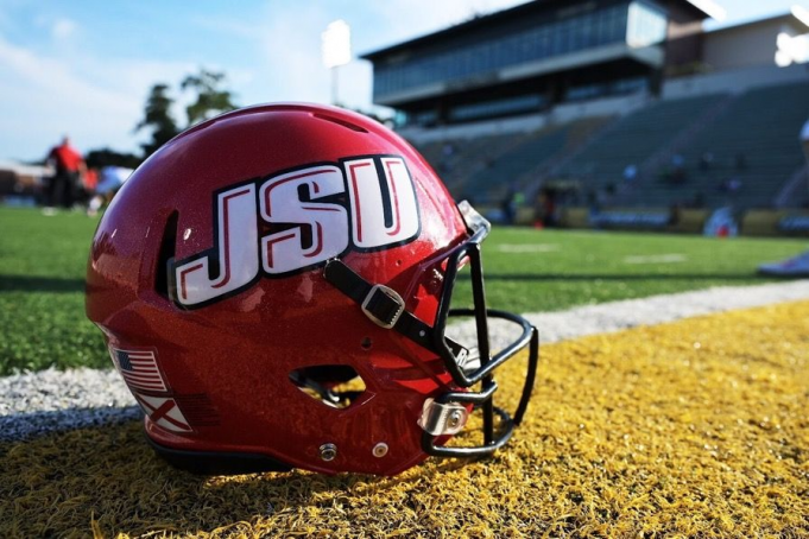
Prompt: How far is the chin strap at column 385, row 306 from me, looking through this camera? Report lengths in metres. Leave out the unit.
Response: 0.549

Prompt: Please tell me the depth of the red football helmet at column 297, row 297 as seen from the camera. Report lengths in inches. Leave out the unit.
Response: 21.6

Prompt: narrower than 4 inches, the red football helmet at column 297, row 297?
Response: no

